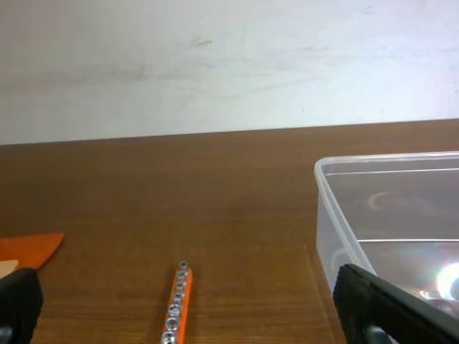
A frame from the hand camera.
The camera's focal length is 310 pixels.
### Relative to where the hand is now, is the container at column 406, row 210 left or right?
From what I can see, right.

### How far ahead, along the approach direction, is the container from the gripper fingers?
Looks like 19.6 cm.

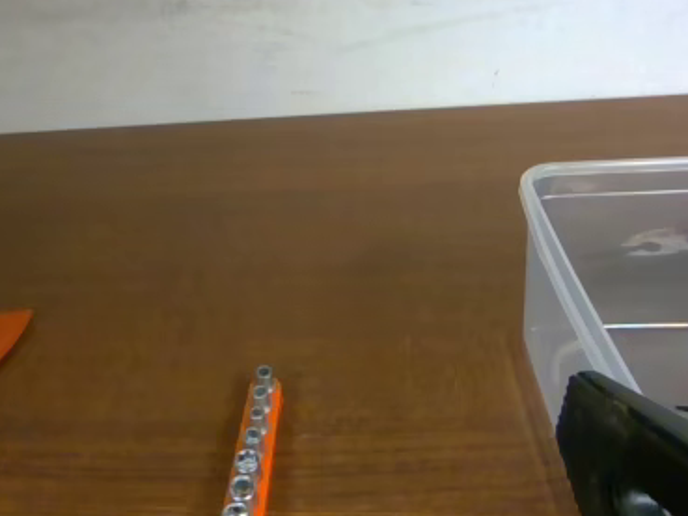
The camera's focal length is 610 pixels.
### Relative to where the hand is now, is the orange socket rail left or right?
From what I can see, left.

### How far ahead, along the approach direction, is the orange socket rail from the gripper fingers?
Looks like 9.3 cm.

